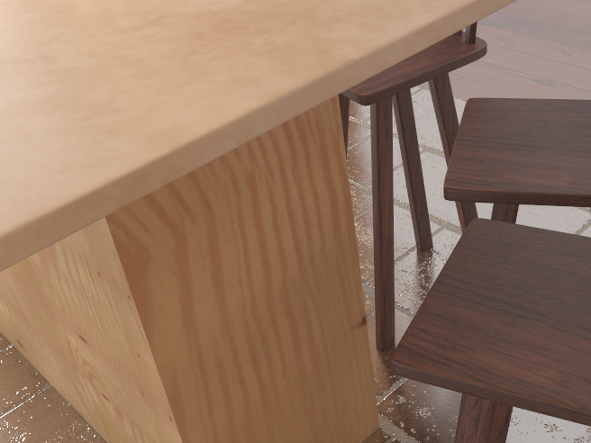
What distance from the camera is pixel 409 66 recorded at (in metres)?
2.02

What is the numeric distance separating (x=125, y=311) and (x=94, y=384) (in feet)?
1.99

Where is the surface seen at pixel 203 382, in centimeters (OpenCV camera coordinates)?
(-19, 33, 164)

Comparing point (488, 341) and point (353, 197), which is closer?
point (488, 341)

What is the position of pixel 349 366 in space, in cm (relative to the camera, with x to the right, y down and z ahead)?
(13, 36, 197)

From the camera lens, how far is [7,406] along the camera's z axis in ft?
8.05

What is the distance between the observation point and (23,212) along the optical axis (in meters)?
0.89

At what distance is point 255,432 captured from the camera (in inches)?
71.4

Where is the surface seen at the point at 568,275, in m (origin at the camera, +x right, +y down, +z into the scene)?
(0.44, 0.09, 1.27)

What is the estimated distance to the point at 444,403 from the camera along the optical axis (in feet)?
7.20

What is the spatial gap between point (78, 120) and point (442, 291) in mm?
618

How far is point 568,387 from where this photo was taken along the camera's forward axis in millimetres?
1083

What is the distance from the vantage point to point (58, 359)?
2.23m

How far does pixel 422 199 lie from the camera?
2.63m

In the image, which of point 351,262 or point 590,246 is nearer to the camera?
point 590,246

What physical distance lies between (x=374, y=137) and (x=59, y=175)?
1.26 m

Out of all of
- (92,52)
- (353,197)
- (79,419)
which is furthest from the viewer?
(353,197)

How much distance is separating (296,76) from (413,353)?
442mm

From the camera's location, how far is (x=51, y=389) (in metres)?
2.49

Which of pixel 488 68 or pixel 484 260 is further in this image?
pixel 488 68

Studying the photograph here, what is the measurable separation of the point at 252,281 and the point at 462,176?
18.6 inches

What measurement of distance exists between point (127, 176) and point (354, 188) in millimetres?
2284

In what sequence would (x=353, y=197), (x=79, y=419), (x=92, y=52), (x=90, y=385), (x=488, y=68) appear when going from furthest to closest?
(x=488, y=68), (x=353, y=197), (x=79, y=419), (x=90, y=385), (x=92, y=52)
